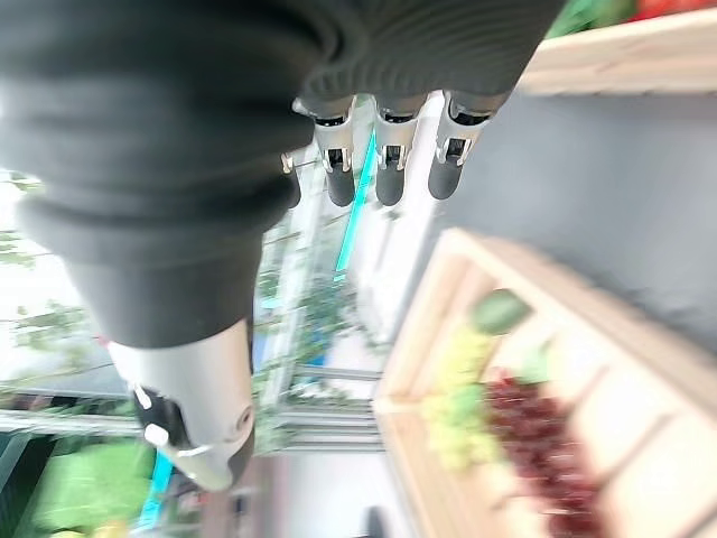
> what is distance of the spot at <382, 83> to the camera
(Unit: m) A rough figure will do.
0.09
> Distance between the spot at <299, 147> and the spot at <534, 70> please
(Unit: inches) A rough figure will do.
21
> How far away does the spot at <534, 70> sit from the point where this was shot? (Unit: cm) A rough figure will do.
46
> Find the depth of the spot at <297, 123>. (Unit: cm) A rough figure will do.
7
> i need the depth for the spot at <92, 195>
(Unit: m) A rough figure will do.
0.06
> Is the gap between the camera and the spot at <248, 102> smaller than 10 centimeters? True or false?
true
